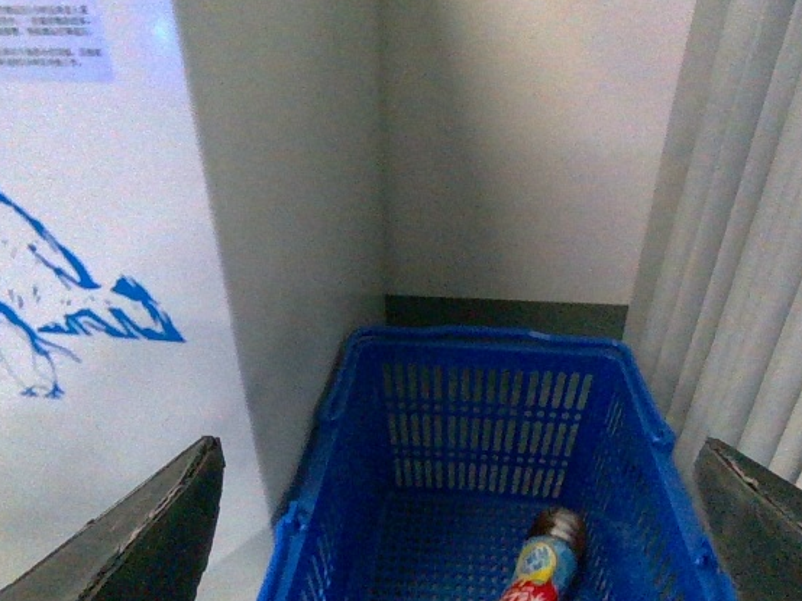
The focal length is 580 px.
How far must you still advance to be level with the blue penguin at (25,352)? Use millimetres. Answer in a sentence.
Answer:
The along-axis distance from the fingertips to the blue penguin at (25,352) works out to 238 mm.
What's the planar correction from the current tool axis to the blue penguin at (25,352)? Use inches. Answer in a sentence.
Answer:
The in-plane displacement from the gripper axis to the blue penguin at (25,352) amounts to 10.1 in left and 5.1 in down.
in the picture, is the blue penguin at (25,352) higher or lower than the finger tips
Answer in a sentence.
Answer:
In the picture, the blue penguin at (25,352) appears higher than the finger tips.
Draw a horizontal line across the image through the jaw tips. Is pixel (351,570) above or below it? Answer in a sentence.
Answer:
In the image, pixel (351,570) is below the jaw tips.
